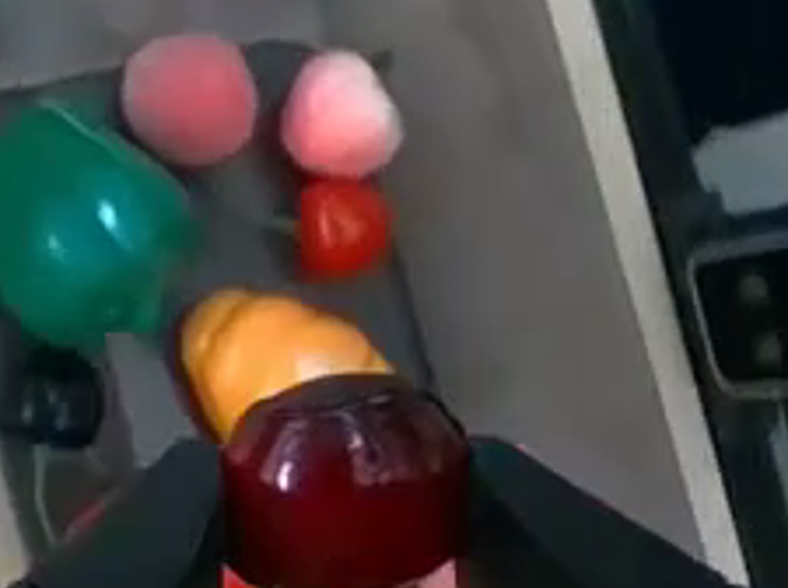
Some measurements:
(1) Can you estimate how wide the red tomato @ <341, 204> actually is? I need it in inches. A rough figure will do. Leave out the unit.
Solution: 1
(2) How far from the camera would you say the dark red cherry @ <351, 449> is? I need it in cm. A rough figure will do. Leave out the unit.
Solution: 10
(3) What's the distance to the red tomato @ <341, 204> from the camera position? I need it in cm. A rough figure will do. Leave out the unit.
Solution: 29
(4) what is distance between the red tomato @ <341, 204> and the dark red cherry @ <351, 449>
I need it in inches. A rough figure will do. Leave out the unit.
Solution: 8
